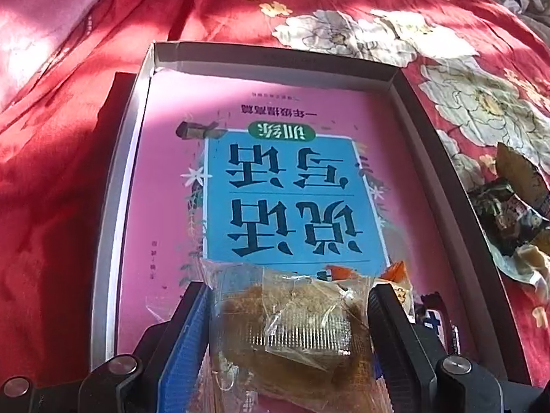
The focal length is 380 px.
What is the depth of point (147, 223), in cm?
21.6
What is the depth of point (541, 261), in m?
0.234
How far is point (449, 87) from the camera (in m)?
0.387
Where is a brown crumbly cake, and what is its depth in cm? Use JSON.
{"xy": [296, 339], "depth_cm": 10.2}
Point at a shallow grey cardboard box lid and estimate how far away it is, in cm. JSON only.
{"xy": [450, 191], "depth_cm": 26.3}
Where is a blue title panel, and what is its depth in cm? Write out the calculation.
Pixel: (284, 197)
Edges: (201, 195), (372, 200)
Size in the image = sqrt((372 - 201)^2 + (200 - 195)^2) = 171 px
Real size ≈ 11.7 cm
Distance = focal length * real size / size in the image = 380 * 11.7 / 171 = 26.0 cm
